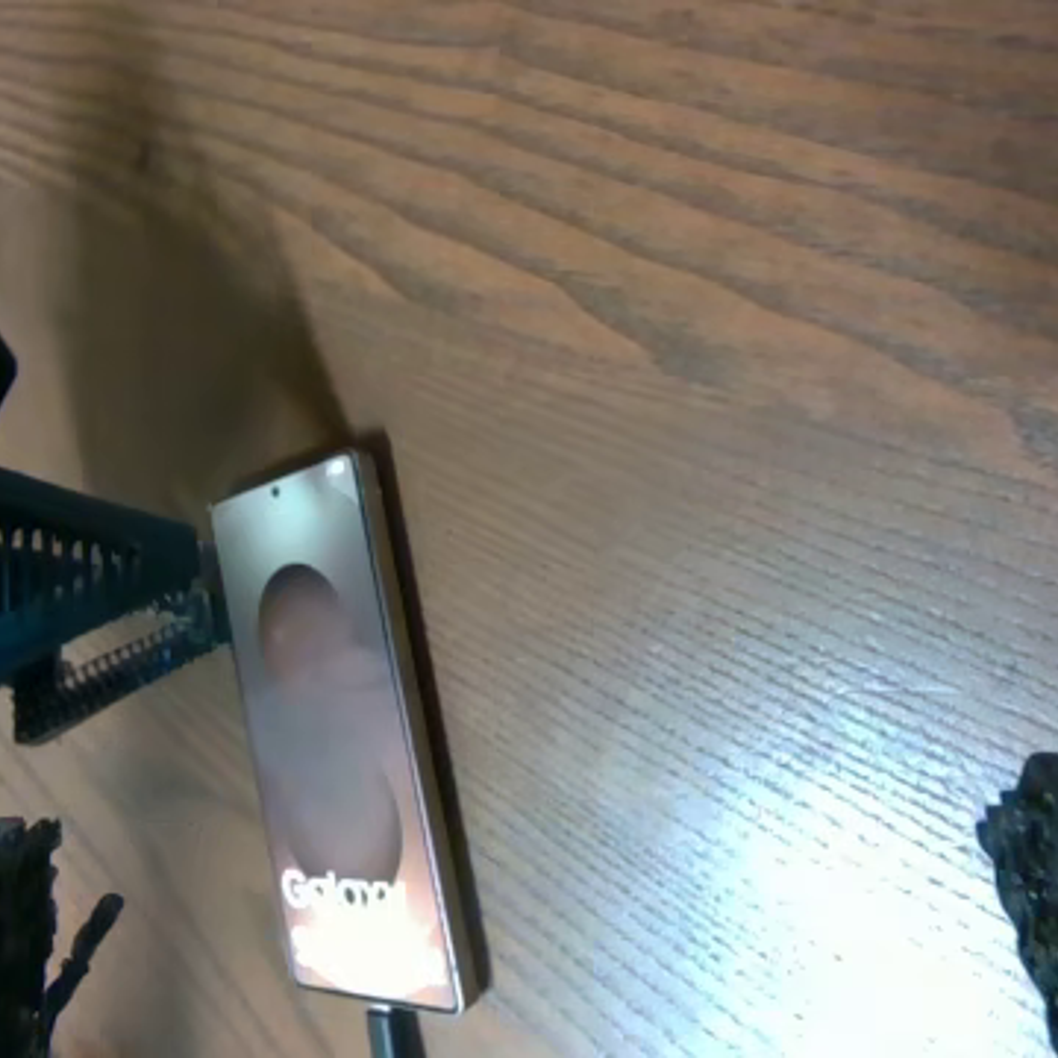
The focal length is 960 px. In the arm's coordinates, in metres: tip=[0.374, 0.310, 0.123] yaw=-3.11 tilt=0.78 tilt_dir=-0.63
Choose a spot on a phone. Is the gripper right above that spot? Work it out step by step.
Phone: pixel (365, 886)
Where the gripper would land: (875, 703)
Error right in the image ≈ -0.143 m
Error up in the image ≈ -0.069 m
Image right, in the arm's axes = (cos(yaw), sin(yaw)) = (cos(-3.11), sin(-3.11)) = (-1.000, -0.032)
Image up, in the arm's axes = (-sin(yaw), cos(yaw)) = (0.032, -1.000)
Move = error right × image right + error up × image up = -0.143 × (-1.000, -0.032) + (-0.069) × (0.032, -1.000) = (0.141, 0.074) m
Goal = tip + move = (0.374, 0.310) + (0.141, 0.074) = (0.515, 0.384) m
Distance to move = √(0.141² + 0.074²) = 0.159 m
Lined up (within 0.02 m)? 0.159 ≥ 0.02, so no
